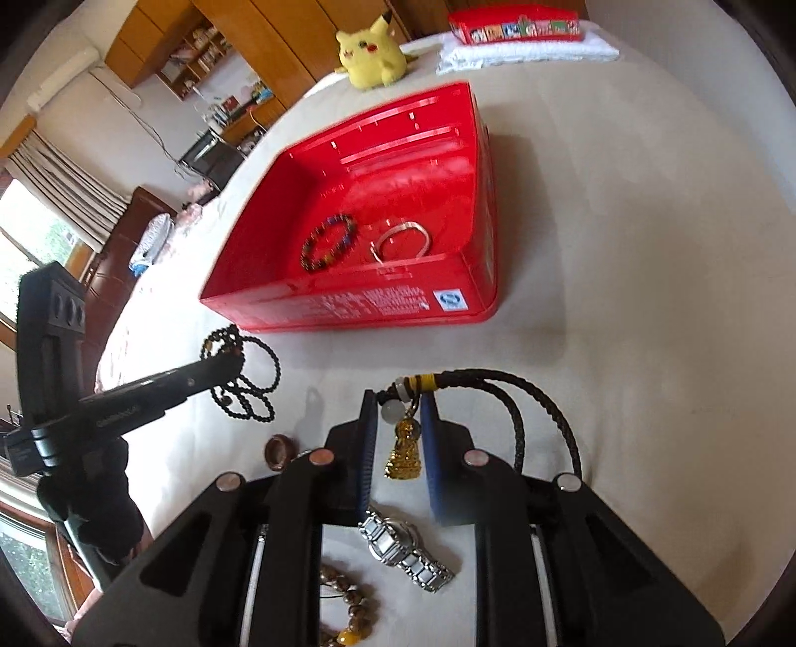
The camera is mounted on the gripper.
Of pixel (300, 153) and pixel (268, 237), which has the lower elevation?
Pixel (268, 237).

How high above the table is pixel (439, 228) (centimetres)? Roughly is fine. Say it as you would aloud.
Zero centimetres.

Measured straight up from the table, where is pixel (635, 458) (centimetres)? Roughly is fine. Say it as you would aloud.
Zero centimetres.

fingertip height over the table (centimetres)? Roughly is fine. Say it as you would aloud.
Five centimetres.

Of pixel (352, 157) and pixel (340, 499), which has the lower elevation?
Pixel (352, 157).

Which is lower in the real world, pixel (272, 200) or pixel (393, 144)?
Pixel (393, 144).

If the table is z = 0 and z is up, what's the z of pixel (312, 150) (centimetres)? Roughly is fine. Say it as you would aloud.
Five centimetres.

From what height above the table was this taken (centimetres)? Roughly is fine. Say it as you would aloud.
Seventeen centimetres.

